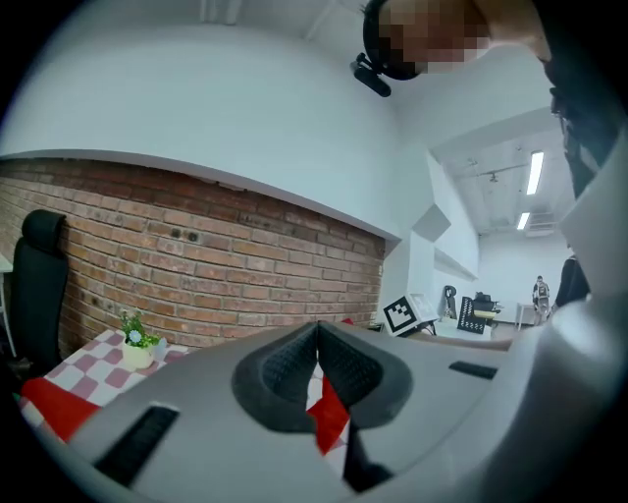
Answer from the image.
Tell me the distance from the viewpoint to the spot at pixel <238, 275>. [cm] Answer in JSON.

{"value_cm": 55.3}

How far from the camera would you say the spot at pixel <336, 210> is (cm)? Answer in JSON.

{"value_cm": 63.2}

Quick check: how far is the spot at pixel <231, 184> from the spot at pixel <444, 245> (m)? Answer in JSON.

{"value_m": 1.831}

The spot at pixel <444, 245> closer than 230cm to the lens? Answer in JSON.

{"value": true}

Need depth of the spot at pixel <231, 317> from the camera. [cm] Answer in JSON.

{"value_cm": 52.6}

